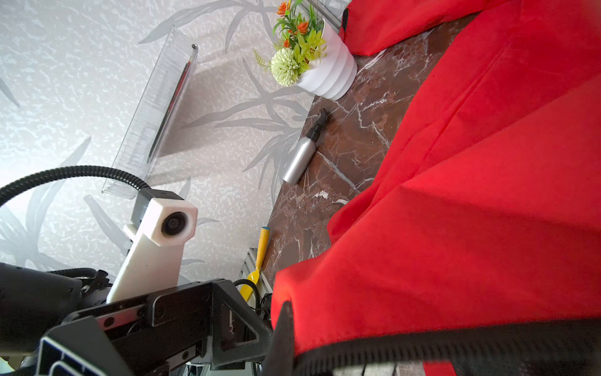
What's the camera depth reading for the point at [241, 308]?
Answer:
6.9 inches
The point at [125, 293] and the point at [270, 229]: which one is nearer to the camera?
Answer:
the point at [125, 293]
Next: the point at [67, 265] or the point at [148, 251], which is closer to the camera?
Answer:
the point at [148, 251]
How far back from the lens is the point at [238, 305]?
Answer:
7.0 inches
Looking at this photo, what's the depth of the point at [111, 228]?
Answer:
21.4 inches
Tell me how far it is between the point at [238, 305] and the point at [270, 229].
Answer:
17.0 inches
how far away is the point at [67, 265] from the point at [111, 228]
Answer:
4.7 inches
